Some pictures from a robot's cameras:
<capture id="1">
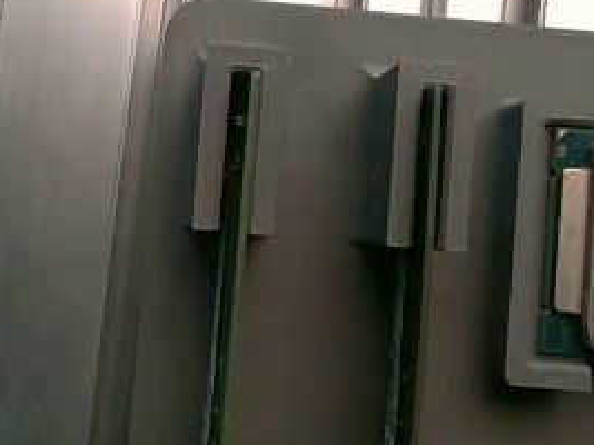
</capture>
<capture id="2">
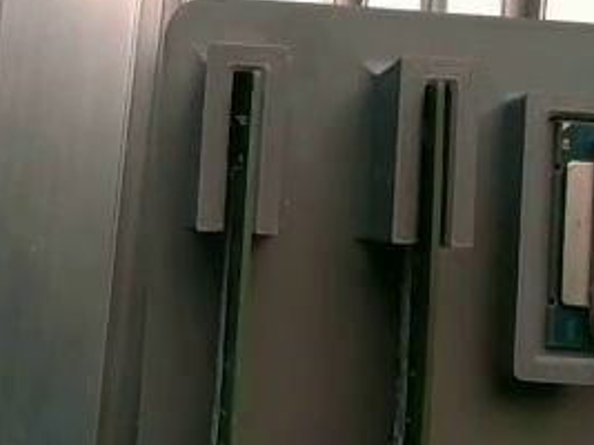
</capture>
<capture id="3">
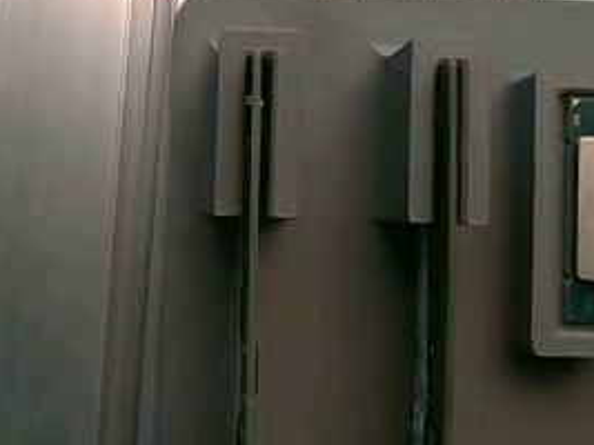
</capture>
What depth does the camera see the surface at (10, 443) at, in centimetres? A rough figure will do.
Approx. 19 cm

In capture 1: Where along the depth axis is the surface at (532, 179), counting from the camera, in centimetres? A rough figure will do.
Approx. 18 cm

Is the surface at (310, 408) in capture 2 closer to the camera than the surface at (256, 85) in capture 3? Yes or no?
No

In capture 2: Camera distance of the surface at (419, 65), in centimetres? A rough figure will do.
Approx. 17 cm

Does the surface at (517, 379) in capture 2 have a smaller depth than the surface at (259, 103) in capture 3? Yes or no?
No

